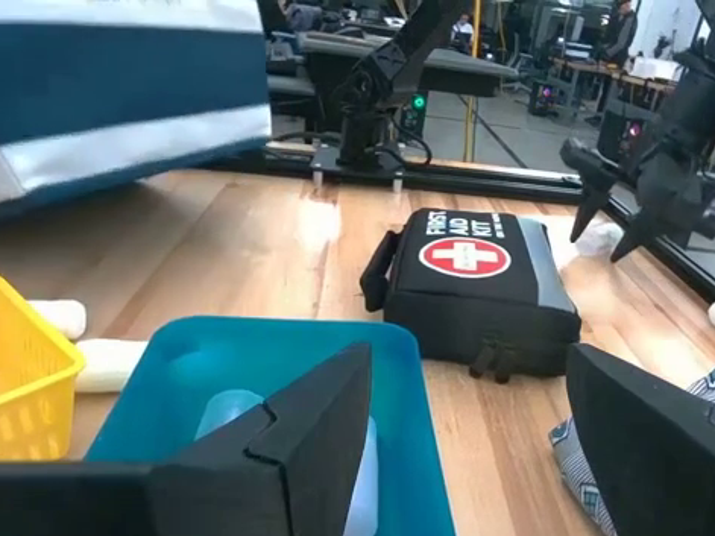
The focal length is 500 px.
Which one's closer to the fingers, the shallow teal plastic tray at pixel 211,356 or the white roll at pixel 113,356? Answer in a sentence.
Answer: Given the shallow teal plastic tray and the white roll at pixel 113,356, the closer one to the gripper is the shallow teal plastic tray.
